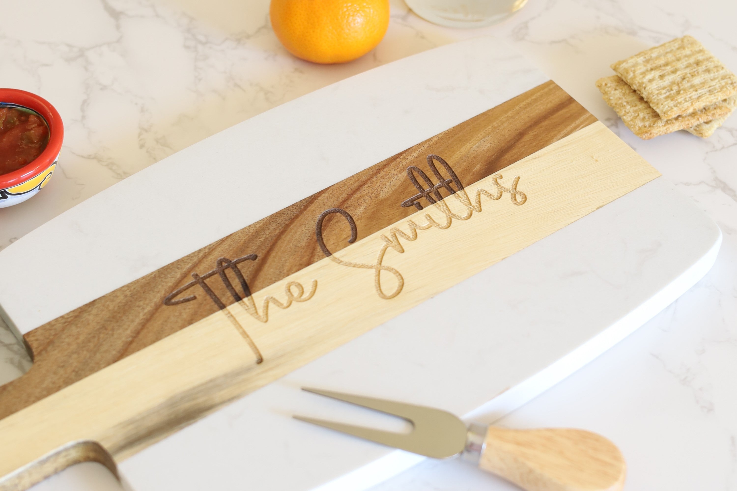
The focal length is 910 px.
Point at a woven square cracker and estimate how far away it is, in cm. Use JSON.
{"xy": [707, 127], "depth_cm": 43.4}
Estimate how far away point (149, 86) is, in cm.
45.0
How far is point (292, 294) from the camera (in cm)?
36.1
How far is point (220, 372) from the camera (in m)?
0.34
